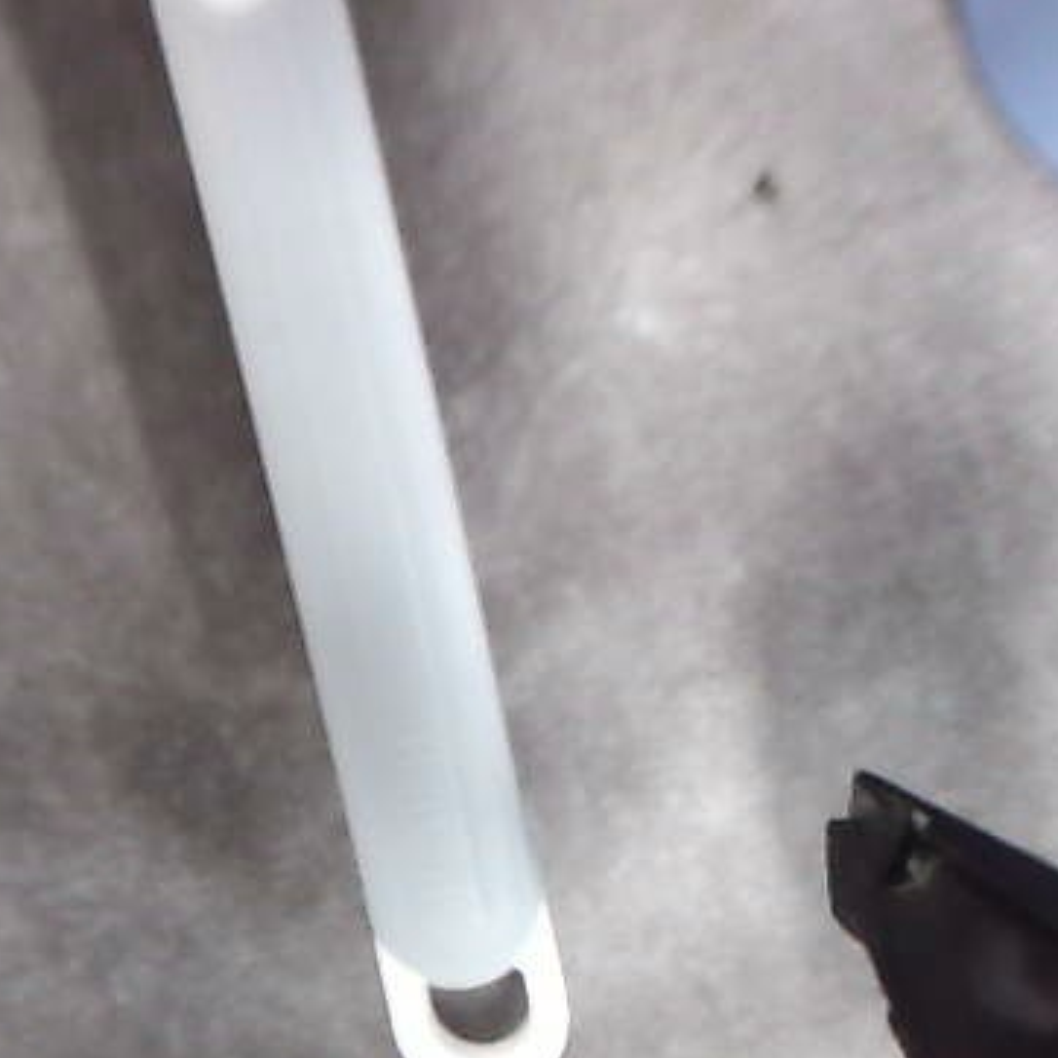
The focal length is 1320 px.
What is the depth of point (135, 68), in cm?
14.9
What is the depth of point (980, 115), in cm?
15.3
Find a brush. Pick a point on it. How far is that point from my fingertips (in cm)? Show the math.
Where the fingertips would meet: pixel (394, 825), depth ≈ 13.3 cm
Brush: pixel (331, 439), depth ≈ 13.2 cm
Forward = object depth - fingertip depth = 13.2 - 13.3 = -0.1 cm
Right of the fingertips ≈ -0.6 cm
Down from the fingertips ≈ -3.9 cm
Straight-line distance = √(forward² + right² + down²) = √((-0.1)² + (-0.6)² + (-3.9)²) = 3.9 cm
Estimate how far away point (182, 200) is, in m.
0.149
